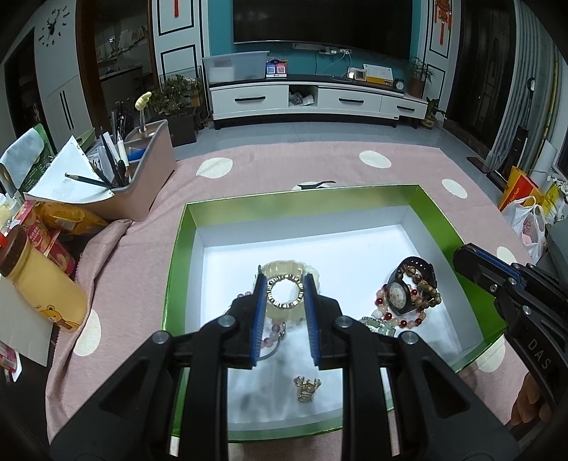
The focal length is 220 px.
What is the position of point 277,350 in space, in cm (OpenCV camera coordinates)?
(-0.6, 11.5, 17.5)

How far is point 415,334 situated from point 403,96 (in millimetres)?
2198

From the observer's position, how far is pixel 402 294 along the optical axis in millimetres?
183

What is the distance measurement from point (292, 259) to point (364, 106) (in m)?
1.869

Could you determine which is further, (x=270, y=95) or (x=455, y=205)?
(x=270, y=95)

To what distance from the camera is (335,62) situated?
1.546 m

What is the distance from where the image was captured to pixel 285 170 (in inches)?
14.88

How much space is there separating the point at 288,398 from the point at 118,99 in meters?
3.470

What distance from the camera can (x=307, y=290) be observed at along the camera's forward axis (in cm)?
10.8

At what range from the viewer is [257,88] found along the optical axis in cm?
140.6

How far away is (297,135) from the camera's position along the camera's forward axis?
4.996 feet

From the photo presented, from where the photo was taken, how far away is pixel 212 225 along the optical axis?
0.752 feet

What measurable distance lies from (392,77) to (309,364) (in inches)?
95.92

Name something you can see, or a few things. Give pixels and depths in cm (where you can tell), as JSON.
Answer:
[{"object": "green box", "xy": [185, 231], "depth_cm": 19.2}, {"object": "small gold charm", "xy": [307, 388], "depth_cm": 14.0}, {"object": "black watch", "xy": [399, 296], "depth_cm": 18.7}, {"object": "yellow bottle", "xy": [43, 284]}, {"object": "cream watch", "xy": [284, 266], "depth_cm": 22.0}, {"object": "beige pen holder", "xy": [149, 177], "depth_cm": 29.9}]

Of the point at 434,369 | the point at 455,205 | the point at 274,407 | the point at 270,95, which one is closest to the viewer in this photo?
the point at 434,369

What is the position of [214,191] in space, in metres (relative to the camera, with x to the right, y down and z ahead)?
(-0.112, -0.053, 0.336)

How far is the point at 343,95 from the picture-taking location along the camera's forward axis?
1.523 meters

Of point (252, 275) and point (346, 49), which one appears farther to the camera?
point (346, 49)
